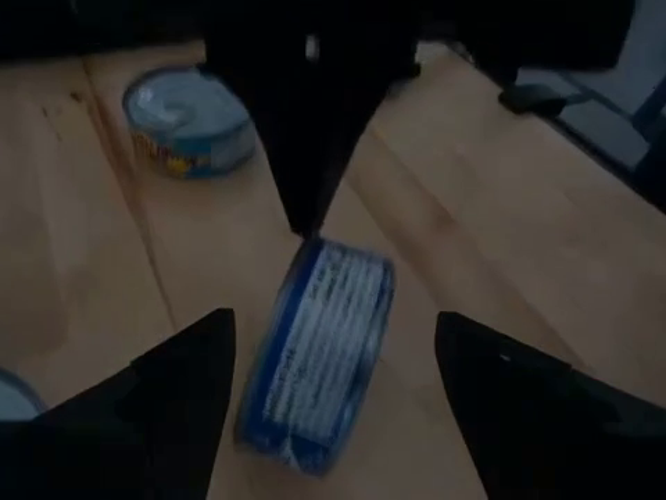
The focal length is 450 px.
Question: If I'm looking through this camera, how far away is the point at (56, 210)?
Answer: 0.252 meters

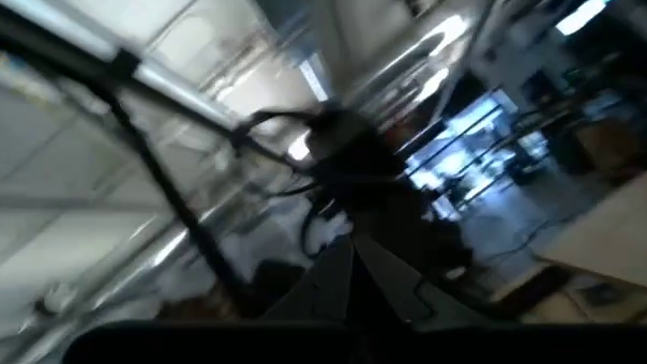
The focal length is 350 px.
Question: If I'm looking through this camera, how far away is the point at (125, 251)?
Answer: 3.043 meters

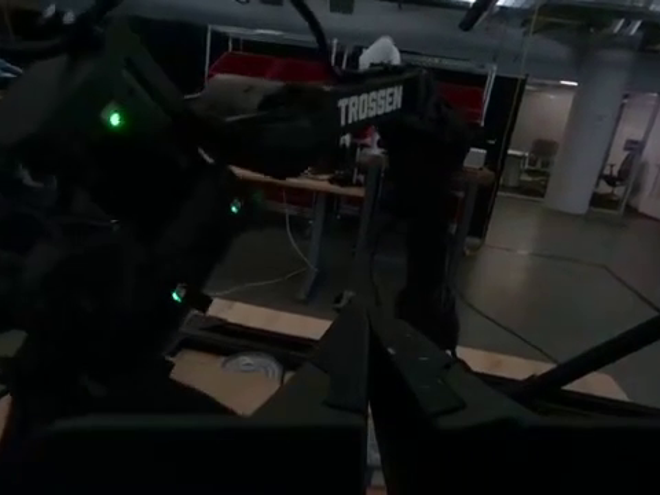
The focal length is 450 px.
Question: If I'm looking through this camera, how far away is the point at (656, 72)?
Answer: 5.049 meters

